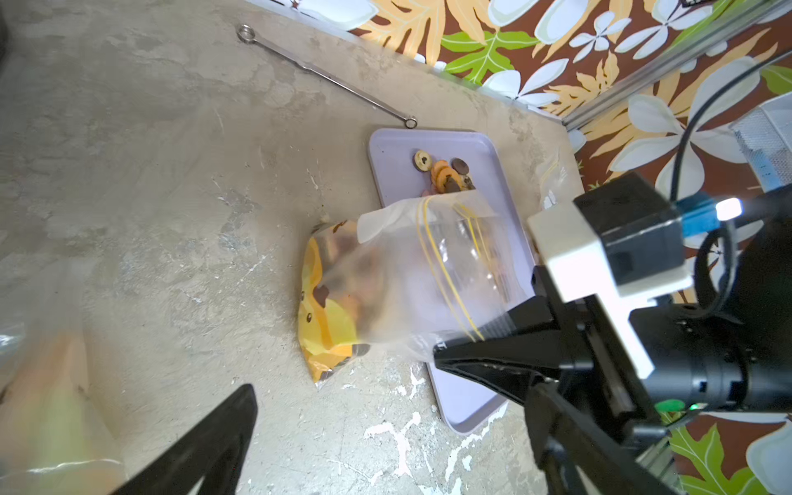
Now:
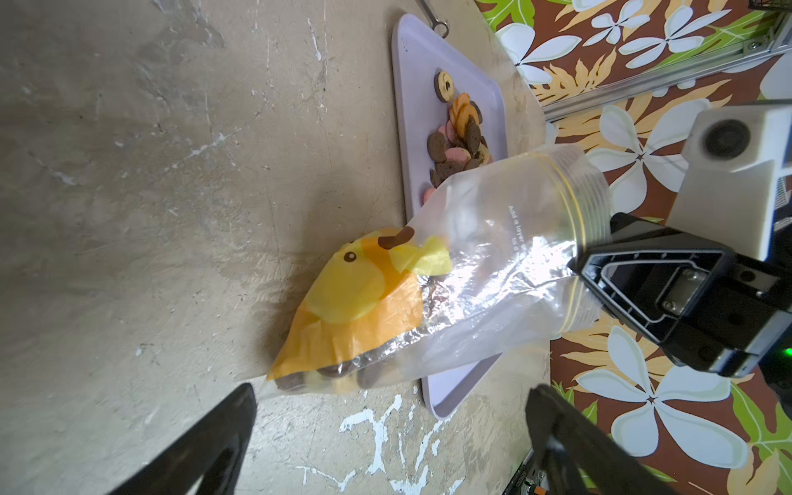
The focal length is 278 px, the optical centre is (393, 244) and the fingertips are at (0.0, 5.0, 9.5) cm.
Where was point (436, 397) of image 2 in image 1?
[455, 417]
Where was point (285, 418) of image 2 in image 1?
[320, 425]
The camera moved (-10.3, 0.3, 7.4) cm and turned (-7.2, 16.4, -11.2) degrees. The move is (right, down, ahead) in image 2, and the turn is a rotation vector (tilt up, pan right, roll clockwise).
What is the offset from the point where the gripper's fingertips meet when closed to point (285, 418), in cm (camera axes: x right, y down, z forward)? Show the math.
Match in image 1: (320, 425)
Lens distortion: small
With the camera's turn undone = (320, 425) rotated by (7.2, -16.4, 11.2) degrees = (200, 374)
Disparity in x = 200 - 285 = -85 px
Pixels from centre = 200 - 393 = -193 px
Depth = (focal length * move right - pixels from centre * move ahead) / disparity = (278 * (-10.3) - (-193) * 7.4) / (-85) = (-2863.4 - (-1428.2)) / (-85) = -1435.2 / (-85) = 16.9 cm
Right of the camera ≈ -6.6 cm
Down from the camera ≈ 10.0 cm
Offset = (right, down, depth) - fingertips = (-6.6, 10.0, 16.9) - (0.0, 5.0, 9.5) = (-6.6, 5.0, 7.4) cm
If I closed now, would that point be between the fingertips? no
